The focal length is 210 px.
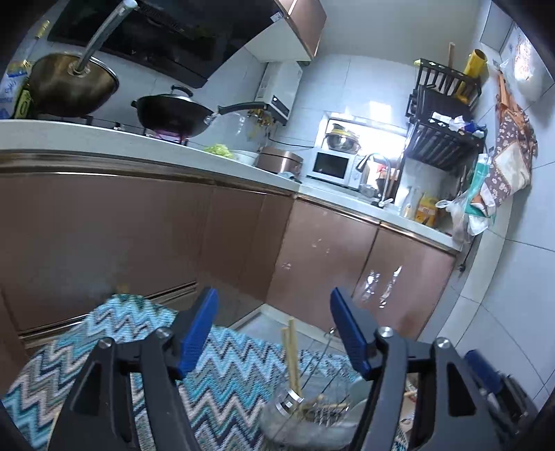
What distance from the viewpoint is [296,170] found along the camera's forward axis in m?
1.49

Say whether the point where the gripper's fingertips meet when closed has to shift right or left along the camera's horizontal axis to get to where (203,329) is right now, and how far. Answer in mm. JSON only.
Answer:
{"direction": "left", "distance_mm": 34}

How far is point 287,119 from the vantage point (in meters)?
1.53

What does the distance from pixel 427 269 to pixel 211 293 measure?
3.467 feet

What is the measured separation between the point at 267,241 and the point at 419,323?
35.80 inches

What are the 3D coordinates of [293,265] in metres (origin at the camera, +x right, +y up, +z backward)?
(0.103, -0.169, -1.133)

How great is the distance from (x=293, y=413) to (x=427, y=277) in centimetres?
97.5

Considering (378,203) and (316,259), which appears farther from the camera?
(378,203)

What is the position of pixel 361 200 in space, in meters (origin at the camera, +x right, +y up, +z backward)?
(0.616, 0.238, -1.417)

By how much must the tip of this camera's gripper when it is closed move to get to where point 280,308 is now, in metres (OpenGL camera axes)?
(0.034, -0.406, -1.070)

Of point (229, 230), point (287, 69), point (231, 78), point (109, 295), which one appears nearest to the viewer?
point (109, 295)

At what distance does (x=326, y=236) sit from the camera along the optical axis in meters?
1.04

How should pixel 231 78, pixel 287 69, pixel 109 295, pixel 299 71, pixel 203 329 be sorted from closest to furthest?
1. pixel 203 329
2. pixel 109 295
3. pixel 231 78
4. pixel 287 69
5. pixel 299 71

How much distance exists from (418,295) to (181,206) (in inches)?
42.44

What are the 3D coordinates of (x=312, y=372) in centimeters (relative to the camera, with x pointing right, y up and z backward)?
(7.2, -26.8, -34.2)

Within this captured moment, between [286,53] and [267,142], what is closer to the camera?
[286,53]

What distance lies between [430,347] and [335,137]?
1.63 m

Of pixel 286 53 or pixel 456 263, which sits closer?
pixel 456 263

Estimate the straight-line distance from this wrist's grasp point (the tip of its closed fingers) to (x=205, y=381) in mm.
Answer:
265

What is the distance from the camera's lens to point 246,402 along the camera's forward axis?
0.25 metres

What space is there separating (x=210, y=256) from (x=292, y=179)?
0.78m

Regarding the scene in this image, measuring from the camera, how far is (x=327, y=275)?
1055mm

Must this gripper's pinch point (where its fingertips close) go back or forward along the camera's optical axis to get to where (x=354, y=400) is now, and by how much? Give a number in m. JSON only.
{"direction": "forward", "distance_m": 0.044}

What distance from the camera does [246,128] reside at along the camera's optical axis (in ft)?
4.54

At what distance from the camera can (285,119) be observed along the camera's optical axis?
1.50 metres

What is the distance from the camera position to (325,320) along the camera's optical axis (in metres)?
1.08

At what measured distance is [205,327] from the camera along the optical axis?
0.305 ft
